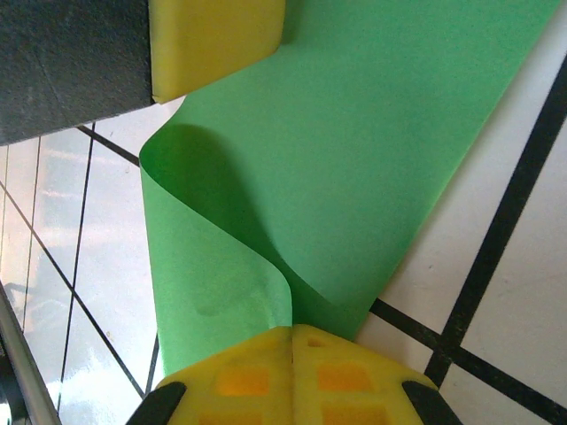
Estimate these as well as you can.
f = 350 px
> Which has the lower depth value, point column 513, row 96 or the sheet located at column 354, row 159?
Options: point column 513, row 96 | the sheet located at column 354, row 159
point column 513, row 96
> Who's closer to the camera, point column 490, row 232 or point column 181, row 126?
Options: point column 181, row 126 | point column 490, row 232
point column 490, row 232
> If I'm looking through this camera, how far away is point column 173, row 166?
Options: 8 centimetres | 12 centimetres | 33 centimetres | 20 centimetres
12 centimetres
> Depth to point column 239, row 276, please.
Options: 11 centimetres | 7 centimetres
11 centimetres
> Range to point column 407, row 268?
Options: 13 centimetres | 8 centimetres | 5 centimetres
8 centimetres
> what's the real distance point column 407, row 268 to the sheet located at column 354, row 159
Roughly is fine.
3 centimetres
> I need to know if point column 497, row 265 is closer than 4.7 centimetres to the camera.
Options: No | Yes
No
